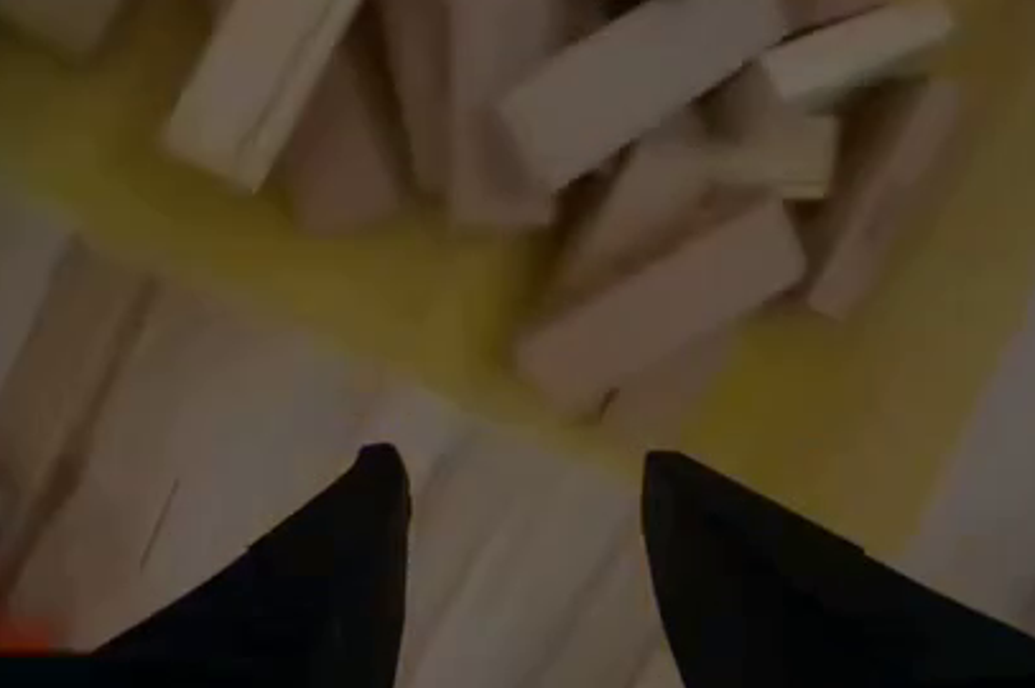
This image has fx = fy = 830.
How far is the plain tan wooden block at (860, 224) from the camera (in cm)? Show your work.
Actual size ≈ 7.2 cm
Opposite edges: (822, 313), (924, 79)
Size in the image = √((924 - 822)² + (313 - 79)²) = 255 px
Distance from the camera = focal length · actual size / size in the image = 830 · 7.2 / 255 = 23.4 cm
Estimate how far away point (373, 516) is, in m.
0.082
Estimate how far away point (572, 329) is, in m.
0.204
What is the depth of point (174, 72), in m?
0.204
